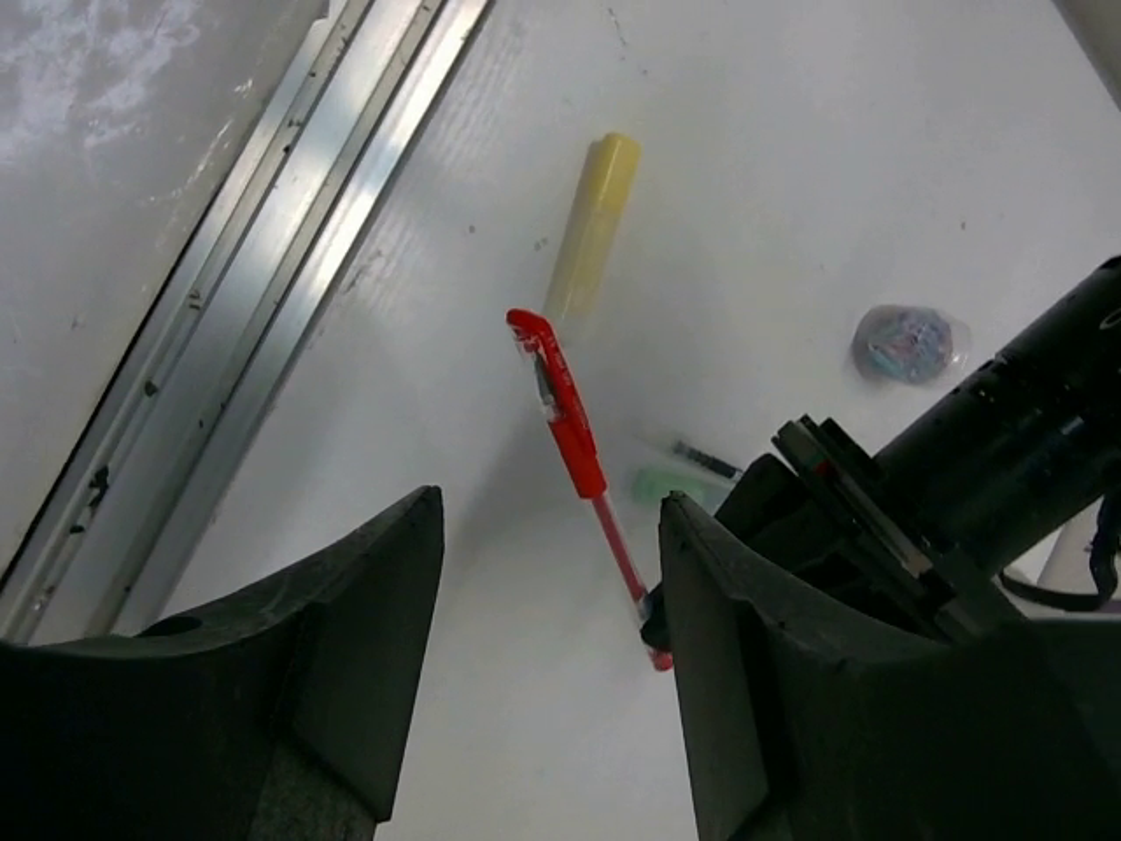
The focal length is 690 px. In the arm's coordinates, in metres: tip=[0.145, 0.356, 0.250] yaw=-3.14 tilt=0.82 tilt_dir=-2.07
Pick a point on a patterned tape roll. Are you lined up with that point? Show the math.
Patterned tape roll: pixel (906, 342)
Where the gripper would land, going straight down: (359, 379)
Error right in the image: about 0.363 m
Error up in the image: about 0.011 m
Image right, in the arm's axes = (cos(yaw), sin(yaw)) = (cos(-3.14), sin(-3.14)) = (-1.000, -0.002)
Image up, in the arm's axes = (-sin(yaw), cos(yaw)) = (0.002, -1.000)
Move = error right * image right + error up * image up = 0.363 * (-1.000, -0.002) + 0.011 * (0.002, -1.000) = (-0.363, -0.012) m
New position = tip + move = (0.145, 0.356) + (-0.363, -0.012) = (-0.218, 0.344) m
Distance to move = sqrt((-0.363)^2 + (-0.012)^2) = 0.363 m
Lined up (within 0.02 m)? 0.363 >= 0.02, so no
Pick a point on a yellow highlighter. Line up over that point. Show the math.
Yellow highlighter: pixel (591, 225)
Where the gripper would land, going straight down: (359, 379)
Error right in the image: about 0.126 m
Error up in the image: about 0.082 m
Image right, in the arm's axes = (cos(yaw), sin(yaw)) = (cos(-3.14), sin(-3.14)) = (-1.000, -0.002)
Image up, in the arm's axes = (-sin(yaw), cos(yaw)) = (0.002, -1.000)
Move = error right * image right + error up * image up = 0.126 * (-1.000, -0.002) + 0.082 * (0.002, -1.000) = (-0.126, -0.082) m
New position = tip + move = (0.145, 0.356) + (-0.126, -0.082) = (0.019, 0.274) m
Distance to move = sqrt((-0.126)^2 + (-0.082)^2) = 0.150 m
Lined up already (within 0.02 m)? 0.150 >= 0.02, so no
